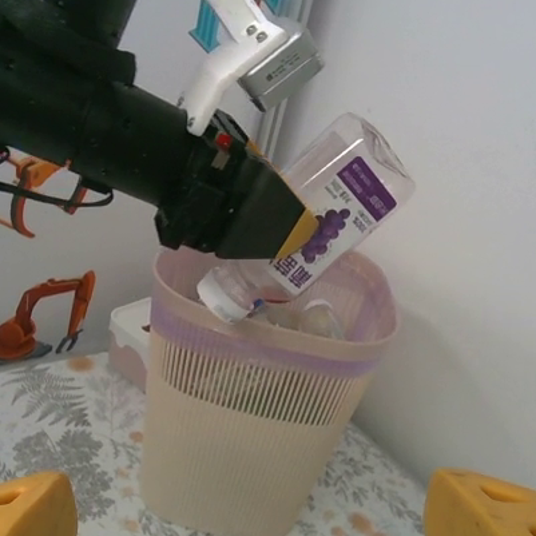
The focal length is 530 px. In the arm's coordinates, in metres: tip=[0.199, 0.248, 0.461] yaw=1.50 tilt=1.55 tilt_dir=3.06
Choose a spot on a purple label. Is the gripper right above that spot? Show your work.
Purple label: pixel (350, 199)
Going straight down, the gripper lands: below the picture
Gap right in the picture ≈ 0.071 m
Gap up in the picture ≈ 0.266 m
Picture right, in the arm's axes = (cos(yaw), sin(yaw)) = (cos(1.50), sin(1.50)) = (0.071, 0.997)
Picture up, in the arm's axes = (-sin(yaw), cos(yaw)) = (-0.997, 0.071)
Move = gap right × picture right + gap up × picture up = 0.071 × (0.071, 0.997) + 0.266 × (-0.997, 0.071) = (-0.260, 0.090) m
Target = tip + move = (0.199, 0.248) + (-0.260, 0.090) = (-0.061, 0.338) m
Length of the move = √((-0.260)² + 0.090²) = 0.275 m
Lined up (within 0.02 m)? 0.275 ≥ 0.02, so no
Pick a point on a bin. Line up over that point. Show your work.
Bin: pixel (259, 427)
Going straight down, the gripper lands: below the picture
Gap right in the picture ≈ 0.076 m
Gap up in the picture ≈ 0.339 m
Picture right, in the arm's axes = (cos(yaw), sin(yaw)) = (cos(1.50), sin(1.50)) = (0.071, 0.997)
Picture up, in the arm's axes = (-sin(yaw), cos(yaw)) = (-0.997, 0.071)
Move = gap right × picture right + gap up × picture up = 0.076 × (0.071, 0.997) + 0.339 × (-0.997, 0.071) = (-0.333, 0.100) m
Target = tip + move = (0.199, 0.248) + (-0.333, 0.100) = (-0.134, 0.348) m
Length of the move = √((-0.333)² + 0.100²) = 0.348 m
Lined up before the move (within 0.02 m)? 0.348 ≥ 0.02, so no
